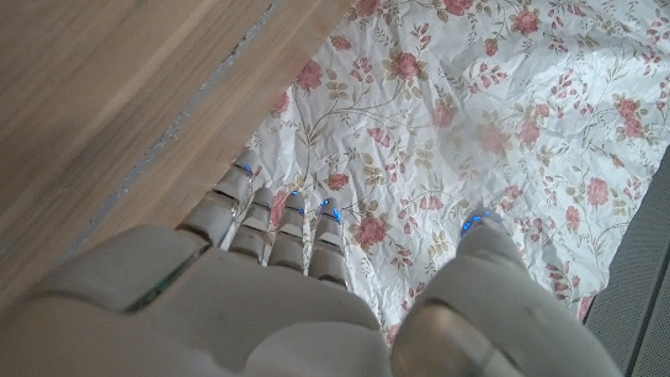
Is the separation between the surface at [72, 6] and the camera under 200 mm?
yes
Any idea how far the surface at [193, 205] is from the surface at [584, 196]? Measure in mm. Reply in plain English.
It comes to 859 mm.
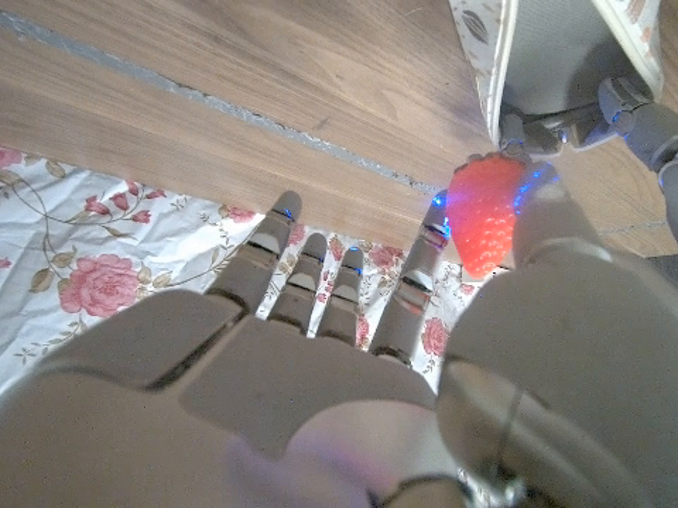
Is the separation between the surface at [140, 21] and the camera under 540 mm?
yes
Any idea how far the surface at [503, 55] is from the surface at [14, 106]? Measure in mm. Reply in plain English.
It comes to 425 mm.
